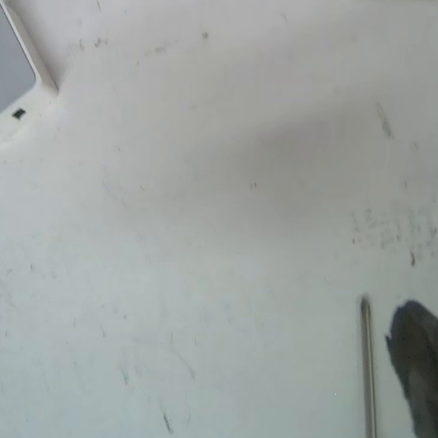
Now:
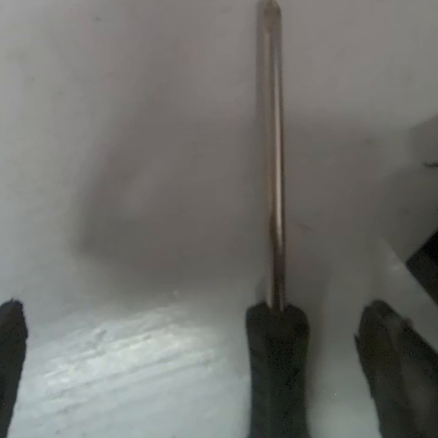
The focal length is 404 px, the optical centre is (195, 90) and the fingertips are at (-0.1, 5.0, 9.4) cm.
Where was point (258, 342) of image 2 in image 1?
out of view
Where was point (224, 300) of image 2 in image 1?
out of view
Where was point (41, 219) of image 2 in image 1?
[228, 409]
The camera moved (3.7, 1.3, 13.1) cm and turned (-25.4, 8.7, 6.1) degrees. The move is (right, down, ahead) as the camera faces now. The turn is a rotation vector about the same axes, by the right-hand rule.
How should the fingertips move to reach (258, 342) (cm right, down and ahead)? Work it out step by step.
Match in image 1: out of view, so can't triangulate
Depth by eye ≈ 9.9 cm
Right of the camera ≈ 1.5 cm
Down from the camera ≈ 5.8 cm
From the fingertips = (right, down, depth) - fingertips = (1.5, 5.8, 9.9) - (-0.1, 5.0, 9.4) = (1.6, 0.8, 0.5) cm
Between the fingers? yes
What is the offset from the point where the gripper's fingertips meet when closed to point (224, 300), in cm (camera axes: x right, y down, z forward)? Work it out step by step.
Match in image 1: out of view, so can't triangulate
Depth by eye ≈ 10.7 cm
Right of the camera ≈ 0.8 cm
Down from the camera ≈ 5.2 cm
From the fingertips = (right, down, depth) - fingertips = (0.8, 5.2, 10.7) - (-0.1, 5.0, 9.4) = (0.9, 0.2, 1.3) cm
Between the fingers? maybe
